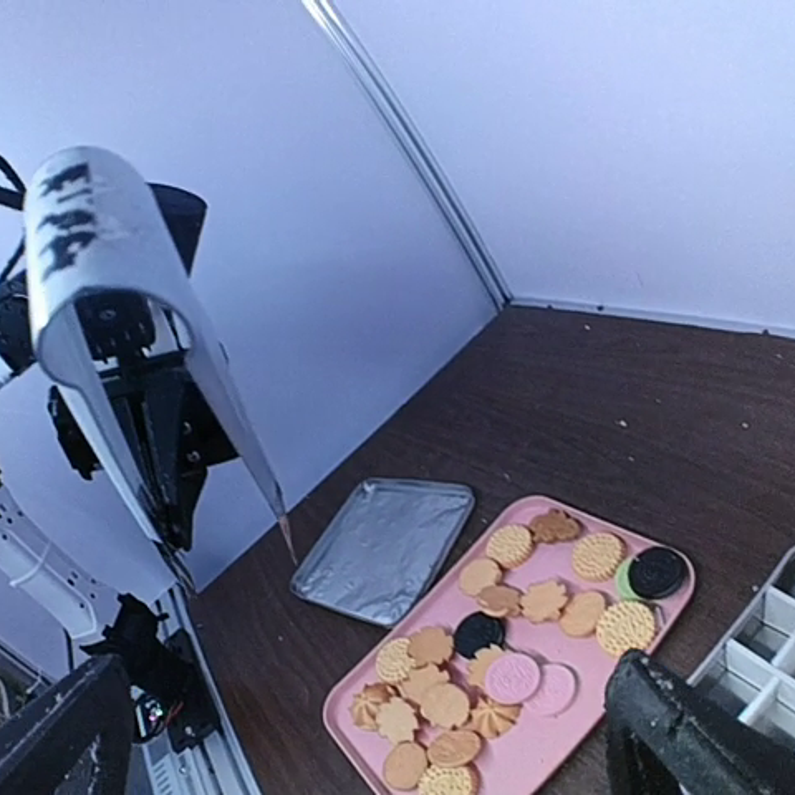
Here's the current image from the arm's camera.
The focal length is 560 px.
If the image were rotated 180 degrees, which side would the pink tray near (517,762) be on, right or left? left
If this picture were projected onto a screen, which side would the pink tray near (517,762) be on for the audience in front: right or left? right
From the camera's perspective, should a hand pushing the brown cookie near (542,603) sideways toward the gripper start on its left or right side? right
